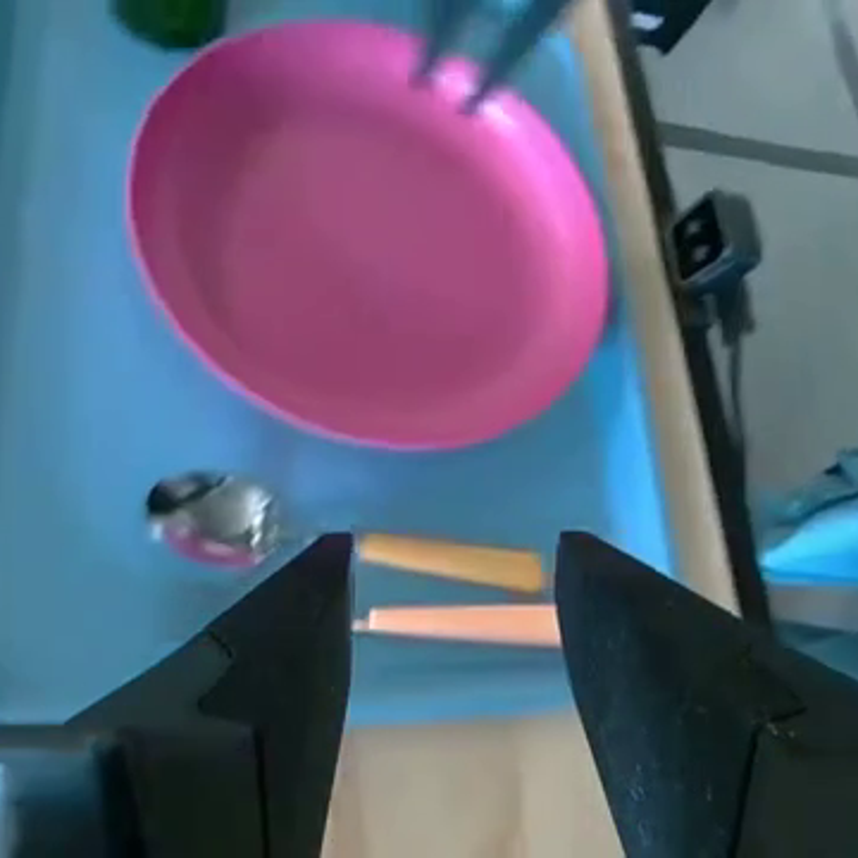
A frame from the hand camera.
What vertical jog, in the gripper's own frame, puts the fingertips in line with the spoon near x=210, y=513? 90 millimetres down
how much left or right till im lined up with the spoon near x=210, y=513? 90 millimetres to the left
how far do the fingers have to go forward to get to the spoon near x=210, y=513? 206 millimetres
